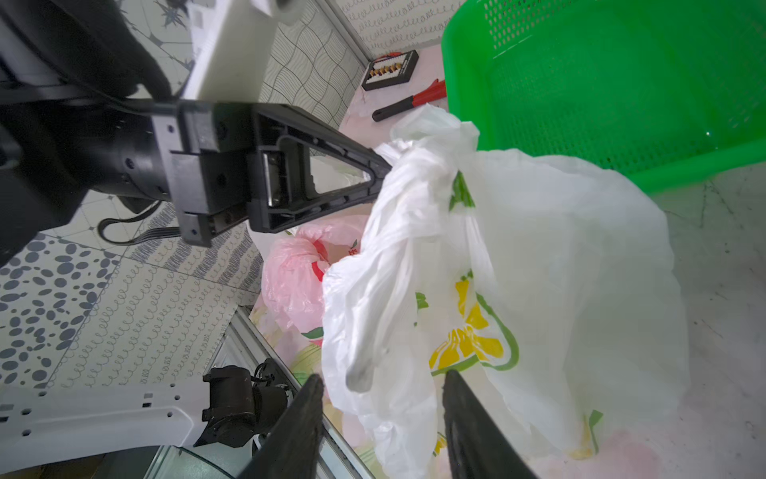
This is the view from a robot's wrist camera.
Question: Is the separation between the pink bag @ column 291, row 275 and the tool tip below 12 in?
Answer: yes

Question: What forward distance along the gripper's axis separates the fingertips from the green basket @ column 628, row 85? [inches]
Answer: 12.2 in or so.

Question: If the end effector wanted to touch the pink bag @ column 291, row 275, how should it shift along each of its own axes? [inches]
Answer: Move 3.9 in to the left, 3.2 in down and 7.1 in forward.

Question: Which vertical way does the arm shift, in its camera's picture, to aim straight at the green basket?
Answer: Should be up.

